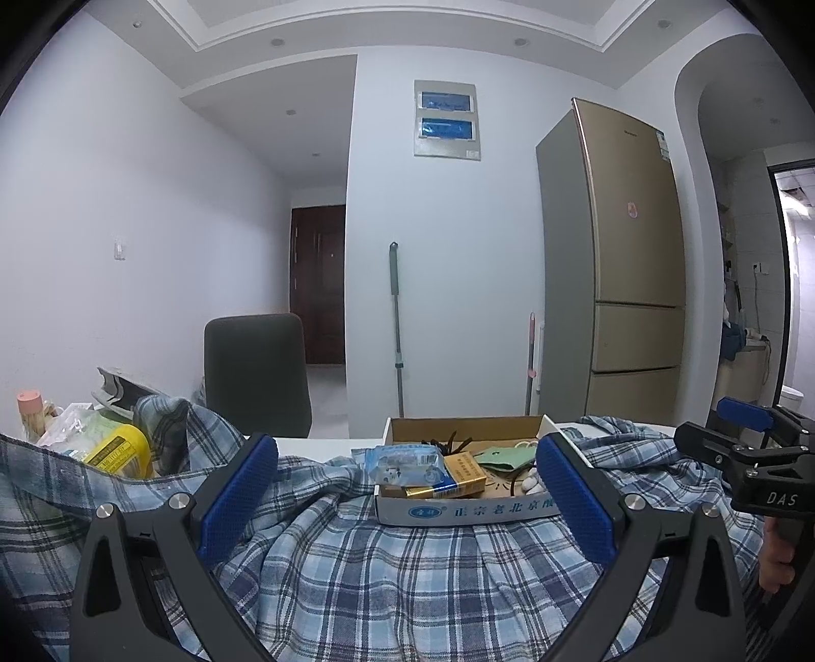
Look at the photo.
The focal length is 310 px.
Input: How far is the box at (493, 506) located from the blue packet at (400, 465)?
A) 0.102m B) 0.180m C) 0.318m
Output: A
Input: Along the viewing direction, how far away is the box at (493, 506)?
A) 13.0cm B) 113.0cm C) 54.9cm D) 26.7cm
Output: D
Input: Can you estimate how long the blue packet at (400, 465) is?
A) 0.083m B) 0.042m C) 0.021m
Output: A
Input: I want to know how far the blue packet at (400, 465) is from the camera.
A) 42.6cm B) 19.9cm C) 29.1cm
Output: C
